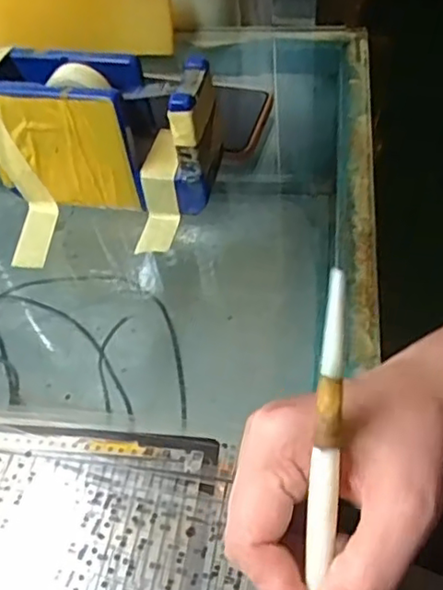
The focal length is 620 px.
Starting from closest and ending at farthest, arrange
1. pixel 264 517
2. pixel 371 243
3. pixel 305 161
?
pixel 264 517
pixel 371 243
pixel 305 161

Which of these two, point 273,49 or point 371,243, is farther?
point 273,49

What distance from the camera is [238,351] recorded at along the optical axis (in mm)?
533

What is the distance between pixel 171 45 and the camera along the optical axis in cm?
52.3

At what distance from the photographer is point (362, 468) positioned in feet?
0.701

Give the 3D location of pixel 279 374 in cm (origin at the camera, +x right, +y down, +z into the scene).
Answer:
(5.0, 6.7, 52.1)

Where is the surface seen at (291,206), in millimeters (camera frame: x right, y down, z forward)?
(72, -89, 629)

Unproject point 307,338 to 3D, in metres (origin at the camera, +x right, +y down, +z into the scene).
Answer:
(0.075, 0.038, 0.530)

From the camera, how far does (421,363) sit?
25.3 centimetres

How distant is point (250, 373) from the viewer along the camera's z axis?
522 mm

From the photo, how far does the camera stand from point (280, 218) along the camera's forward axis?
0.619 meters

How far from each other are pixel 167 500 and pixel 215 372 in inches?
10.10

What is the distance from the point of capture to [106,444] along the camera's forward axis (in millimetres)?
289

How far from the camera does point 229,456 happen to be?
0.921ft

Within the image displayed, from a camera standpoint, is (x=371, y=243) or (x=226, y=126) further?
(x=226, y=126)

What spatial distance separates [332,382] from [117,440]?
0.409 ft

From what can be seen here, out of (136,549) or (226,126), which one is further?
(226,126)

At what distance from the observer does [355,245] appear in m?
0.365

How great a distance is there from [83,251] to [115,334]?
0.109 m

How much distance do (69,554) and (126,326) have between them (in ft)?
1.012

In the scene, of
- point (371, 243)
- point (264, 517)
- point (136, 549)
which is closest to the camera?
point (264, 517)

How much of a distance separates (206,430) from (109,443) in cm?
21.7

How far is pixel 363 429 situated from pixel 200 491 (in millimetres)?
86
